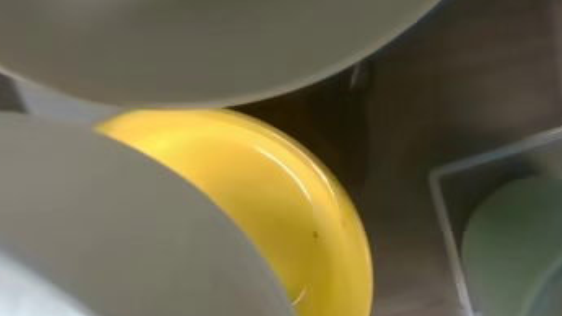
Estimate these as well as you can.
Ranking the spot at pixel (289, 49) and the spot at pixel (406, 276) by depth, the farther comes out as the spot at pixel (406, 276).
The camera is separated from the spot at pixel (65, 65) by 0.153 metres.
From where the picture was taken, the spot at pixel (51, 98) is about 0.222 metres away.
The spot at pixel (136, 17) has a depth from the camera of 0.176 metres.
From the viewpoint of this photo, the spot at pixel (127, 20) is 0.174 metres away.
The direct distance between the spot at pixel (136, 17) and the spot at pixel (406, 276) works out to 0.150 metres.
